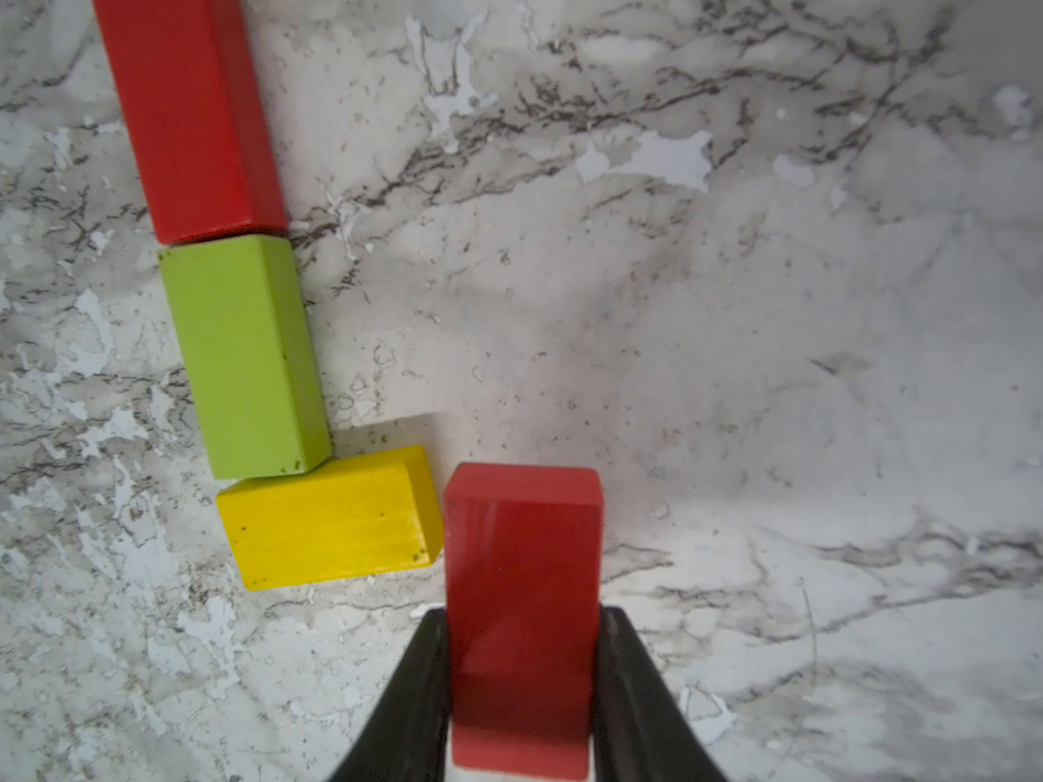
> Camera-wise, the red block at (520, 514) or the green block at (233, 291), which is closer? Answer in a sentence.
Pretty sure it's the red block.
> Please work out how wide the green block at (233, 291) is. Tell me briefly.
0.033 m
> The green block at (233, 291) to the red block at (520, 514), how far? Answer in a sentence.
I get 0.094 m.
